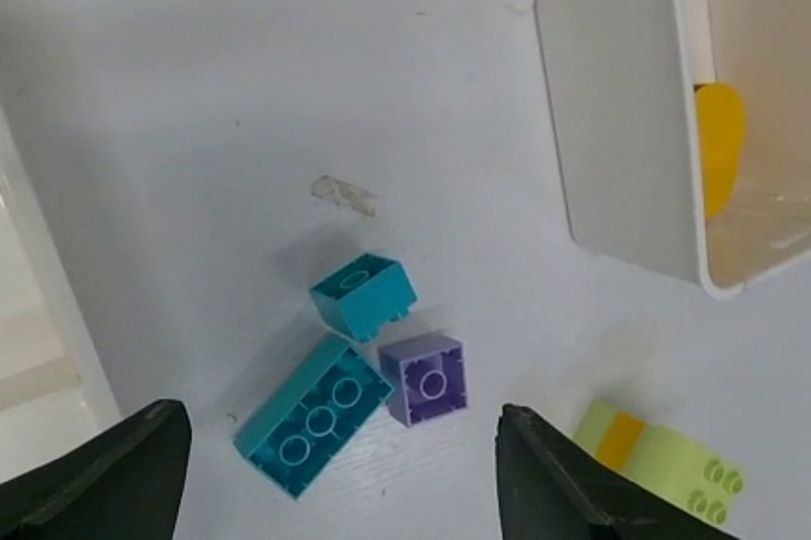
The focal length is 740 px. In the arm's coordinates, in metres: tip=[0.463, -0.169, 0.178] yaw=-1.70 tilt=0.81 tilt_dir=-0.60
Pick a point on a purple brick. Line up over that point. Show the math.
Purple brick: at (424, 367)
Going straight down, the gripper lands at: (171, 312)
Gap right in the image ≈ 0.105 m
Gap up in the image ≈ -0.028 m
Image right, in the arm's axes = (cos(yaw), sin(yaw)) = (cos(-1.70), sin(-1.70)) = (-0.129, -0.992)
Image up, in the arm's axes = (-sin(yaw), cos(yaw)) = (0.992, -0.129)
Move = gap right * image right + gap up * image up = 0.105 * (-0.129, -0.992) + (-0.028) * (0.992, -0.129) = (-0.041, -0.101) m
Target = tip + move = (0.463, -0.169) + (-0.041, -0.101) = (0.422, -0.270) m
Distance to move = sqrt((-0.041)^2 + (-0.101)^2) = 0.109 m
Lined up already (within 0.02 m)? 0.109 >= 0.02, so no
